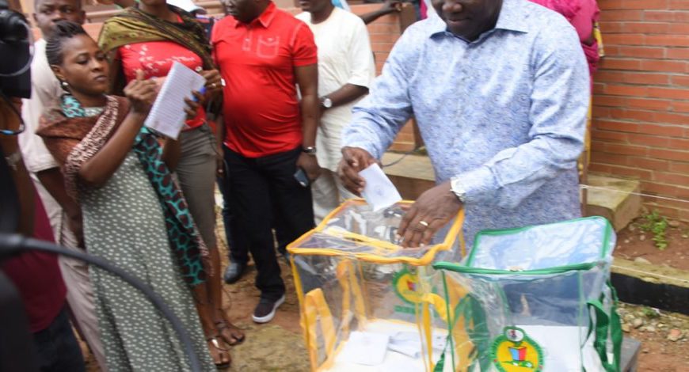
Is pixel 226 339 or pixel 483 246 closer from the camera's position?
pixel 483 246

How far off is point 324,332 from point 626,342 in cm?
93

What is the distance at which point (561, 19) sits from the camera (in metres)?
1.82

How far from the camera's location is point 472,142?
6.37ft

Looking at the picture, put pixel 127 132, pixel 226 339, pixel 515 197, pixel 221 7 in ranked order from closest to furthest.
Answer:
1. pixel 515 197
2. pixel 127 132
3. pixel 226 339
4. pixel 221 7

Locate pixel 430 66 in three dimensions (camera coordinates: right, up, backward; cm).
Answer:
(26, 37, -200)

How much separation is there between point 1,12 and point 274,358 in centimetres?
222

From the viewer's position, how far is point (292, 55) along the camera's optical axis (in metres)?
3.29

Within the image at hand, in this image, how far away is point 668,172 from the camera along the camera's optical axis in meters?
3.87

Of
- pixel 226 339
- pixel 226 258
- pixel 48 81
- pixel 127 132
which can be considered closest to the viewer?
pixel 127 132

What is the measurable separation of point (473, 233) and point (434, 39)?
0.62 meters

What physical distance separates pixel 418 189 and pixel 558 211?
2476 mm

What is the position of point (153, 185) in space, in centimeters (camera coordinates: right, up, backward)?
(-81, 0, -275)

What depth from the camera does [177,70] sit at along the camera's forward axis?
2.66m

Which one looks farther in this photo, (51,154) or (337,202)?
(337,202)

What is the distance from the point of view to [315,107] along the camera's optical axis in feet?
11.3

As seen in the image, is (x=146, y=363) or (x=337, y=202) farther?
(x=337, y=202)

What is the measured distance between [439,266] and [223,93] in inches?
84.4

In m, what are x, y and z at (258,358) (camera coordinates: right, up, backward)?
(-0.45, -0.91, -3.45)

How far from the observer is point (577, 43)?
179 cm

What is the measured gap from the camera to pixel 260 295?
4.05 meters

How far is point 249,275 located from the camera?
4.34m

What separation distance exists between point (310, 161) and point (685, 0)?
7.15 feet
